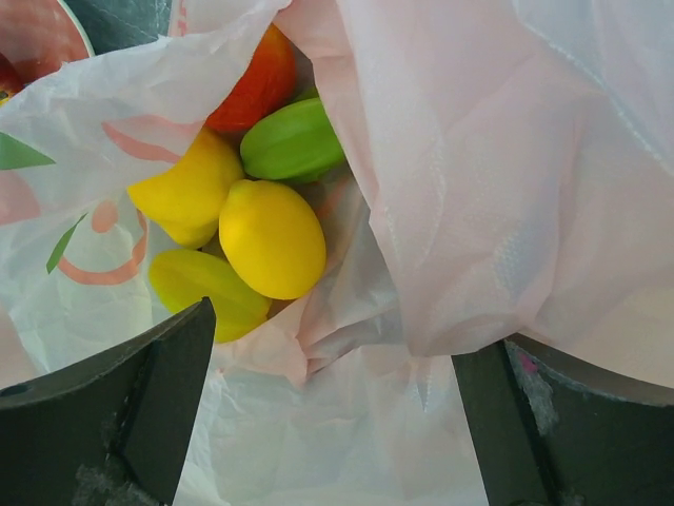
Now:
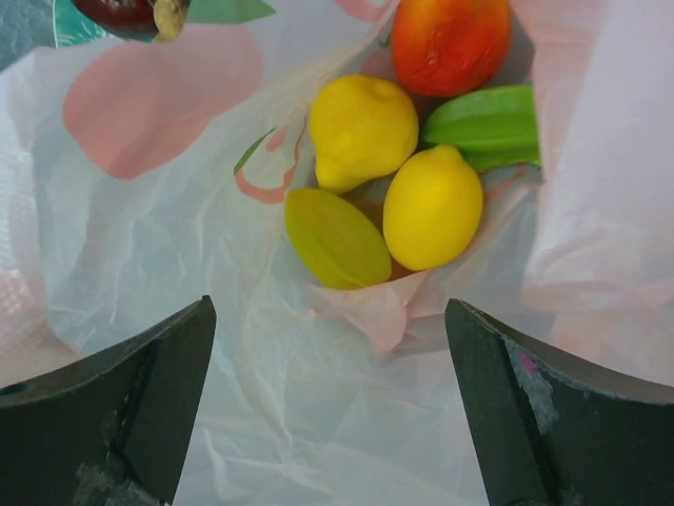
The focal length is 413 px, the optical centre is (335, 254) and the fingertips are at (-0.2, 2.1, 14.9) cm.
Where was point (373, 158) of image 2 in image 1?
[194, 207]
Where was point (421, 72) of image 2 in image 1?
[215, 117]
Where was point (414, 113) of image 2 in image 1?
[227, 148]
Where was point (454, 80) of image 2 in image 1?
[248, 114]
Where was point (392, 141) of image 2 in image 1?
[204, 184]
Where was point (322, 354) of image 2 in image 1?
[244, 406]
